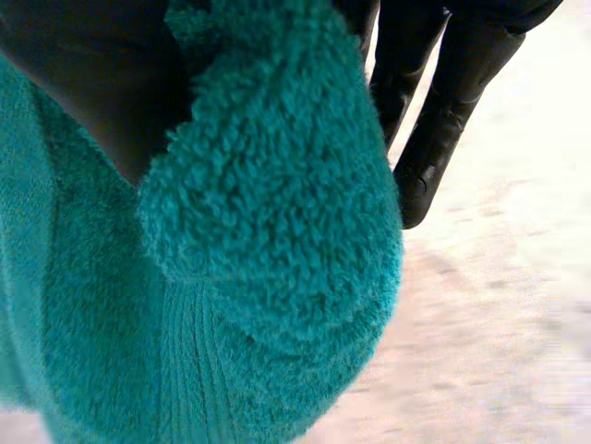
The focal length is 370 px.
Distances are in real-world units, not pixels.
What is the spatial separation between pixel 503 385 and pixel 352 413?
17.8 cm

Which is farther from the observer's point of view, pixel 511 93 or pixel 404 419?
pixel 511 93

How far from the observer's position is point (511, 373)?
421mm

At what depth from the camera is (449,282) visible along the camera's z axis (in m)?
0.48

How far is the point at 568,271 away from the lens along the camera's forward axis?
476 millimetres

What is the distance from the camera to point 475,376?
1.386 ft

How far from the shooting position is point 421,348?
17.40 inches

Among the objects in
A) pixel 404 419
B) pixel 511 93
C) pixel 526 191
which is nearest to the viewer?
pixel 404 419

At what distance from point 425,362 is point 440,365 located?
1.8 centimetres

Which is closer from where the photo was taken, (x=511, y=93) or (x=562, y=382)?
(x=562, y=382)

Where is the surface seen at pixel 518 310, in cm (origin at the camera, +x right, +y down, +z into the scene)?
(28.6, 11.5, 45.6)

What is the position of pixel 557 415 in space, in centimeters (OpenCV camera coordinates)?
(29.1, 21.6, 39.7)

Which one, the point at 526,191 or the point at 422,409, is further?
the point at 526,191

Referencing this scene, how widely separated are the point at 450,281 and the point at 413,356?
0.11 m

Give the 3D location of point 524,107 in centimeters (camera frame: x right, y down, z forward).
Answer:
(40.2, -19.3, 62.5)

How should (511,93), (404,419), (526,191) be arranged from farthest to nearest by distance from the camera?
(511,93)
(526,191)
(404,419)

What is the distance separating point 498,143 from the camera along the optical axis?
590 mm

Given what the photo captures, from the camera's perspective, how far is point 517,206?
52.9 centimetres

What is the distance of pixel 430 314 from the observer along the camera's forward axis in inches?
18.14

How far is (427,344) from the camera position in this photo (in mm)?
443

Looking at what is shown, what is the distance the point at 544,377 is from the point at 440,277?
0.513 ft

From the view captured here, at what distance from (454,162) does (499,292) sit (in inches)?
8.46

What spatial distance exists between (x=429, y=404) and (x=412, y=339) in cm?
7.3
